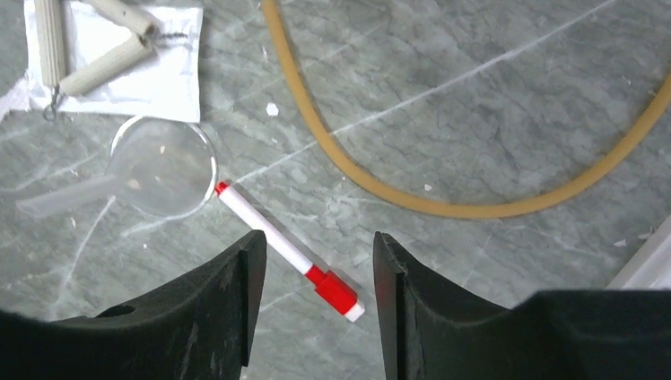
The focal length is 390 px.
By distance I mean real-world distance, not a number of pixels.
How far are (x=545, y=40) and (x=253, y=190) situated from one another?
17.8 centimetres

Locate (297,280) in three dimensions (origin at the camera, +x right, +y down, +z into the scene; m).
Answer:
(-0.023, 0.055, 0.237)

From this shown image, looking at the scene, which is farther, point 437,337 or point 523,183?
point 523,183

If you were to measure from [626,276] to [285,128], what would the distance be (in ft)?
0.702

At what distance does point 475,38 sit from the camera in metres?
0.204

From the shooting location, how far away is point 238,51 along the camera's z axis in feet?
0.690

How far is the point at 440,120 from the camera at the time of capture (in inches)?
8.41

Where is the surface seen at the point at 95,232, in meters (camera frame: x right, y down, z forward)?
(-0.147, 0.026, 0.235)

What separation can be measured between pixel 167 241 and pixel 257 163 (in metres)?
0.075

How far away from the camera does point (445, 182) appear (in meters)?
0.221

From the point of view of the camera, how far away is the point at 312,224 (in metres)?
0.229

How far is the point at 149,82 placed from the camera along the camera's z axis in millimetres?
212

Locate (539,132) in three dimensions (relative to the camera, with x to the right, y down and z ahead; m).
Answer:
(0.112, -0.032, 0.213)

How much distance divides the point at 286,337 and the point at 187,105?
0.498ft

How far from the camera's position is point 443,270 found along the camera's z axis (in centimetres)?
23.2

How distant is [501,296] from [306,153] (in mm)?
145

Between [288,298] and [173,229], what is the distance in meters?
0.081

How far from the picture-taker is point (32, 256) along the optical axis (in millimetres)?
241

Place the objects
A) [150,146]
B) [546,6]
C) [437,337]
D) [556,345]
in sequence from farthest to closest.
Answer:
[150,146]
[546,6]
[437,337]
[556,345]

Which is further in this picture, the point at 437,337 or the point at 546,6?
the point at 546,6

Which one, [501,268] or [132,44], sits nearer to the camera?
[132,44]

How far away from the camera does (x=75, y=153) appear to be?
22.5 centimetres

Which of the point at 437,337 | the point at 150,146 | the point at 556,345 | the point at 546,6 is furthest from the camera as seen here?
the point at 150,146
